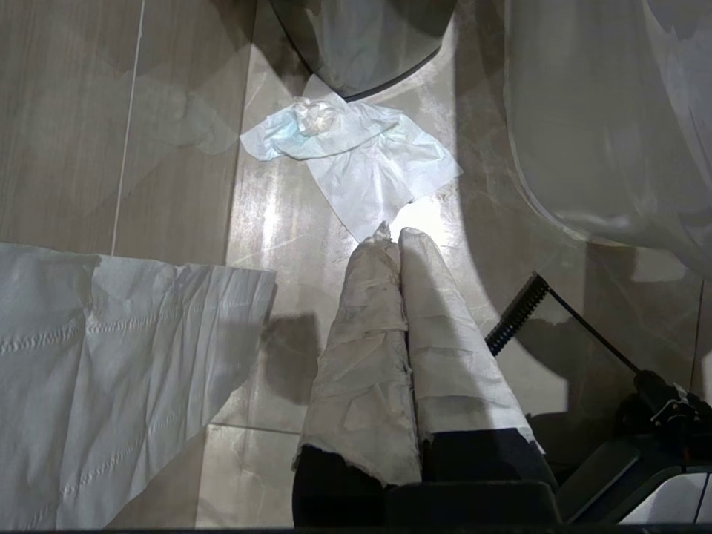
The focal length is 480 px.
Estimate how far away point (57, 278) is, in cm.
13.6
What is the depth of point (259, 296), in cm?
40.9
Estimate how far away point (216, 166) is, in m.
0.567
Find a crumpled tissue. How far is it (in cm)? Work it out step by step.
Location: (355, 156)
Edges: (290, 104), (410, 201)
Size in the image = √((410 − 290)² + (201 − 104)²) = 154 px
Actual size ≈ 20.3 cm
Distance = focal length × actual size / size in the image = 480 × 20.3 / 154 = 63.3 cm
